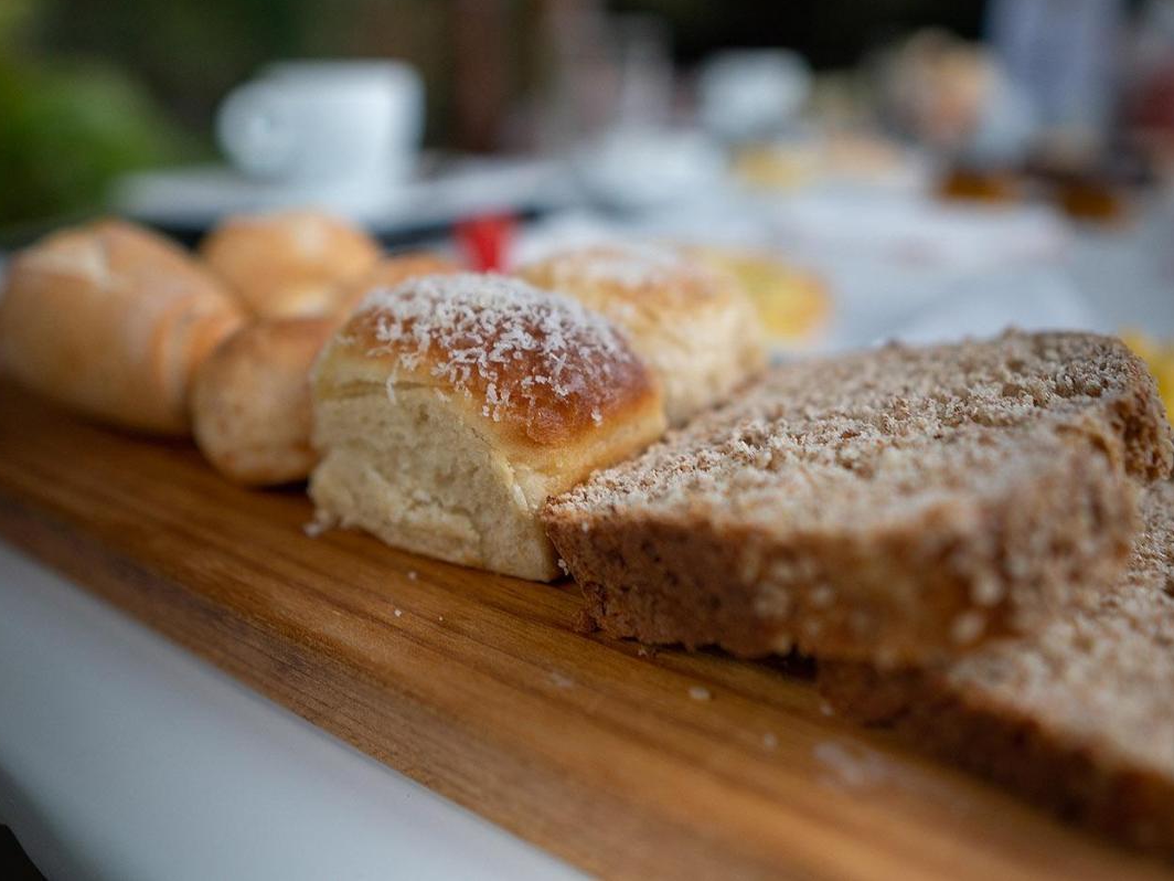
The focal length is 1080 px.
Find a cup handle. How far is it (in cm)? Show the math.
Location: (256, 130)
Edges: (238, 86), (278, 177)
Size in the image = sqrt((278 - 238)**2 + (177 - 86)**2) = 99 px
Physical size ~ 4.4 cm
Depth = focal length * physical size / size in the image = 1080 * 4.4 / 99 = 48.0 cm
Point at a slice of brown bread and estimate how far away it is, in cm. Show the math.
Location: (875, 502)
Edges: (571, 570), (1167, 438)
Size in the image = sqrt((1167 - 571)**2 + (570 - 438)**2) = 610 px
Physical size ~ 10.7 cm
Depth = focal length * physical size / size in the image = 1080 * 10.7 / 610 = 18.9 cm
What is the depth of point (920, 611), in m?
0.169
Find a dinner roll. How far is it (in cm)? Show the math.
Location: (471, 417)
Edges: (319, 452), (649, 372)
Size in the image = sqrt((649 - 319)**2 + (452 - 372)**2) = 340 px
Physical size ~ 7.1 cm
Depth = focal length * physical size / size in the image = 1080 * 7.1 / 340 = 22.6 cm
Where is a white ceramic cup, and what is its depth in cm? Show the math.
Location: (326, 121)
Edges: (217, 127), (422, 116)
Size in the image = sqrt((422 - 217)**2 + (127 - 116)**2) = 205 px
Physical size ~ 9.2 cm
Depth = focal length * physical size / size in the image = 1080 * 9.2 / 205 = 48.5 cm
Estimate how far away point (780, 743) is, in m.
0.176
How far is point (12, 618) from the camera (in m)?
0.243
